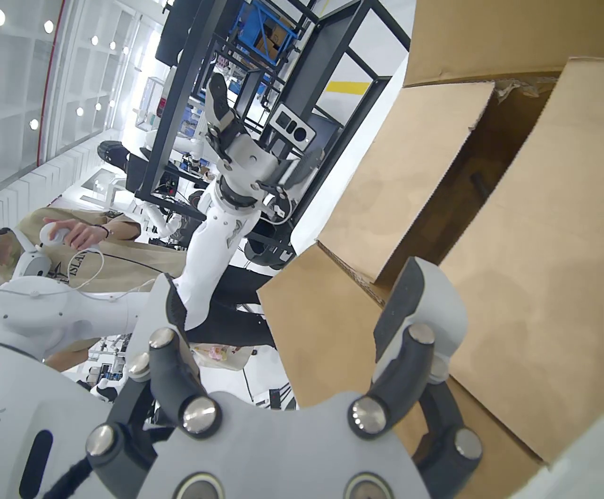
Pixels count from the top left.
What's the depth to the surface at <534, 177>? (in inches) Roughly is fine. approx. 6 inches
Depth reading at the surface at <355, 331>? (in inches) Roughly is fine. approx. 8 inches
How far does the camera sit from the surface at <243, 132>? (in inches) Roughly is fine. approx. 10 inches
What's the distance to the surface at <222, 210> from the camera position? (in inches) Roughly is fine. approx. 14 inches
Camera-to-surface at <59, 54> range? (in inches) Roughly is fine. approx. 119 inches
Hey, which is nearer the camera, the surface at <521, 427> or the surface at <447, 429>? the surface at <447, 429>
Distance of the surface at <59, 54> relative to the surface at <521, 427>? (in inches) Roughly is fine. approx. 224 inches
The surface at <243, 132> from the surface at <534, 177>, distance? (in inches) Roughly is fine. approx. 11 inches
